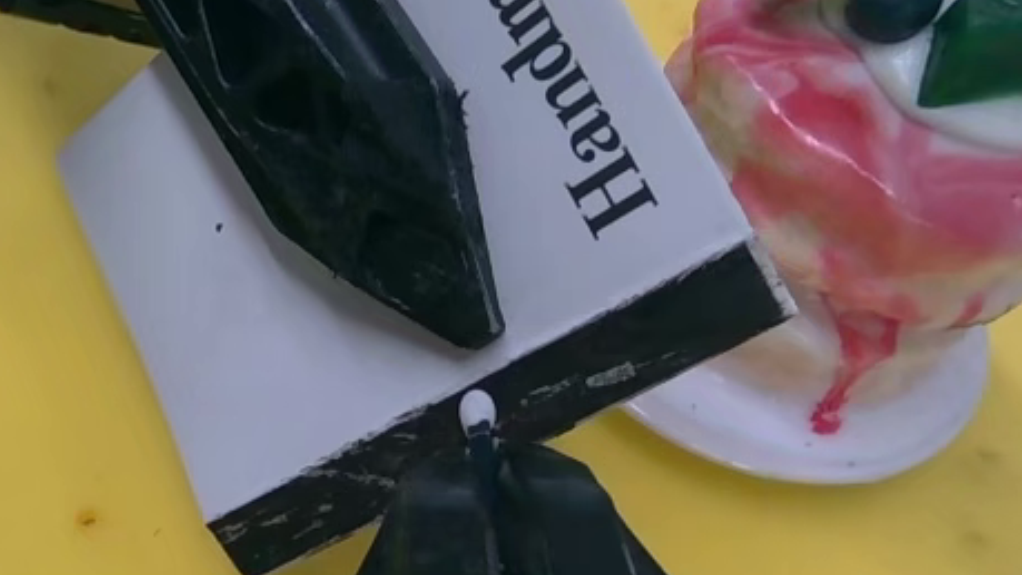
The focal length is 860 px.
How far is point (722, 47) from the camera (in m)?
0.157
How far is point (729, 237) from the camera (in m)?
0.098
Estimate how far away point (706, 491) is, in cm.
18.5
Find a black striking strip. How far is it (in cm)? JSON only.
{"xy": [720, 306], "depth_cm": 10.0}
